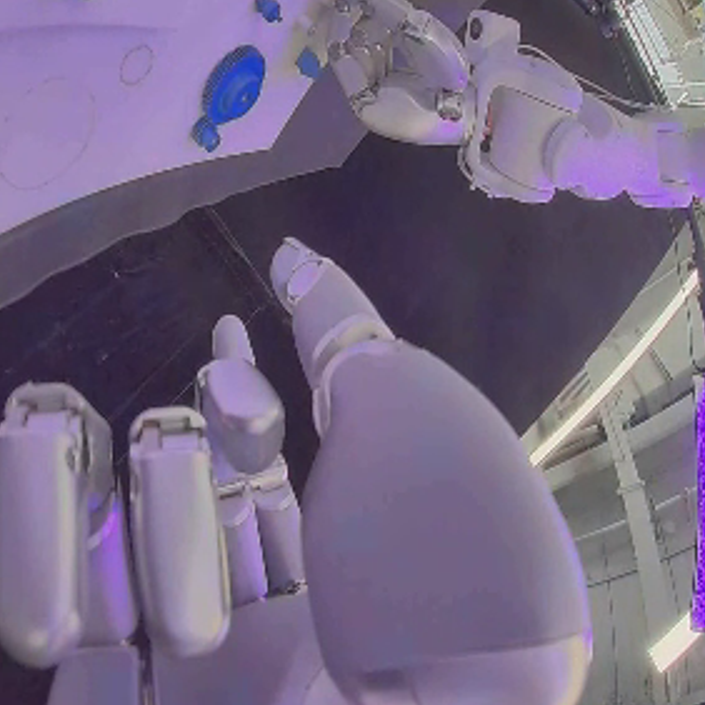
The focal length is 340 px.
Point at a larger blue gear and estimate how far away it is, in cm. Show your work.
Position in the image: (236, 81)
Edge pixels: (215, 123), (252, 49)
Apparent span = √((252 - 215)² + (123 - 49)²) = 83 px
Real span ≈ 5.8 cm
Distance from the camera = focal length · real span / apparent span = 340 · 5.8 / 83 = 23.8 cm
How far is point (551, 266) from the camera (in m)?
0.982
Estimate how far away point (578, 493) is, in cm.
214.3
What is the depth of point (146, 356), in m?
0.729
